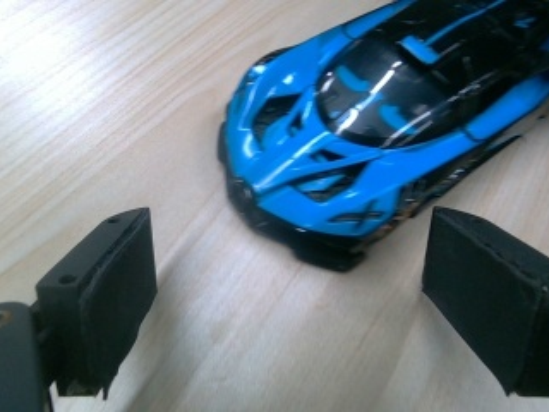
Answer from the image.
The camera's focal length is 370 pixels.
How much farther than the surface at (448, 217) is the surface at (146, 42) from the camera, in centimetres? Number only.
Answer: 7.9
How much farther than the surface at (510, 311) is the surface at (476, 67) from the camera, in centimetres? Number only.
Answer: 4.7
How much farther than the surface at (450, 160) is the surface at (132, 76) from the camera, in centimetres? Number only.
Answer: 4.6
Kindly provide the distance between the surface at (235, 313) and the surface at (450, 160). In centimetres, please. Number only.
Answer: 7.5
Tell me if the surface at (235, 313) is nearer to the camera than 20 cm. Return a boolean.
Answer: True
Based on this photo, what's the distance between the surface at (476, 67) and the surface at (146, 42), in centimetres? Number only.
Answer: 13.2
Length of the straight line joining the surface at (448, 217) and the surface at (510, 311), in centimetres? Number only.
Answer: 2.4
